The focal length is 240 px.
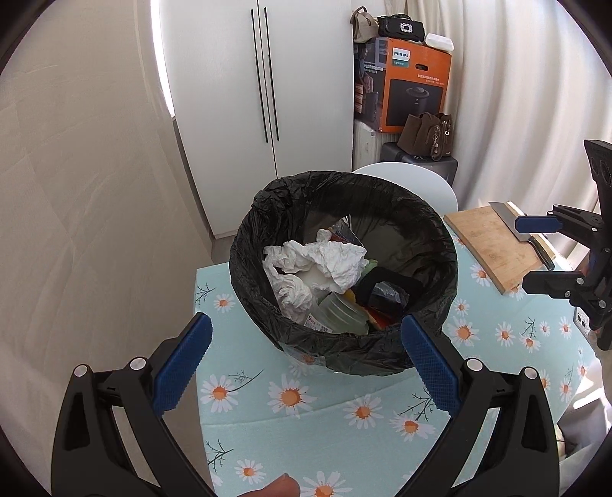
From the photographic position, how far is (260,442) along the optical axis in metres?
0.232

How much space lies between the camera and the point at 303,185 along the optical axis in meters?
0.306

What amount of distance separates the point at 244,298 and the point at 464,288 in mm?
412

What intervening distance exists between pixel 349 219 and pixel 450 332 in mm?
261

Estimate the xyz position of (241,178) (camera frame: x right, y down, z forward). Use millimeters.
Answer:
(-383, -422, 1335)

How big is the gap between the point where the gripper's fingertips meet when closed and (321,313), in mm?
148

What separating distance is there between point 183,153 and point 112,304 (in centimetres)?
104.9

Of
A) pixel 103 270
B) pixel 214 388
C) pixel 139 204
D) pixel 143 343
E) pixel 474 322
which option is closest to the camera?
pixel 214 388

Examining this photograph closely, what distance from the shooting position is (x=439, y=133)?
903 millimetres

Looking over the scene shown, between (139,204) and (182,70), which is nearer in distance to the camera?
(139,204)

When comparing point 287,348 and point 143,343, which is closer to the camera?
point 287,348

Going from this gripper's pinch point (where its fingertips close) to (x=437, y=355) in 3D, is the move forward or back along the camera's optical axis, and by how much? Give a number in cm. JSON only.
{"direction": "back", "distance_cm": 5.7}

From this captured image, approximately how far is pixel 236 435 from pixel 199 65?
4.463ft

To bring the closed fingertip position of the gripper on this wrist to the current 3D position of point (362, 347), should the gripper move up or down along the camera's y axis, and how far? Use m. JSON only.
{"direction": "down", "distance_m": 0.039}

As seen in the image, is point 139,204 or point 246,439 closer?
point 246,439

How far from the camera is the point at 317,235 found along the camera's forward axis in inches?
13.98

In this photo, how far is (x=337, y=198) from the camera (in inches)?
13.34

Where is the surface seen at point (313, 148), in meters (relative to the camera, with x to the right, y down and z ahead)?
(0.048, -0.598, 1.320)

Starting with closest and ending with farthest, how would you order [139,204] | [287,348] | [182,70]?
[287,348]
[139,204]
[182,70]

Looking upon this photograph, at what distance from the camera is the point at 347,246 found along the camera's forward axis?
11.90 inches

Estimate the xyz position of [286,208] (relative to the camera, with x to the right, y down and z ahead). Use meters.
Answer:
(-0.025, -0.052, 0.302)

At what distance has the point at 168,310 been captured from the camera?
63.5 cm

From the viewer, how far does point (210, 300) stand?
40.0cm

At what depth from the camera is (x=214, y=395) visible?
28.0cm

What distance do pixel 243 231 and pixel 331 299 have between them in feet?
0.425

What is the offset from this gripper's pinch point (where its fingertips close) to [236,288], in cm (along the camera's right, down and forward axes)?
(-6.2, 0.1, 7.4)

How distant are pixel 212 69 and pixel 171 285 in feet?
3.356
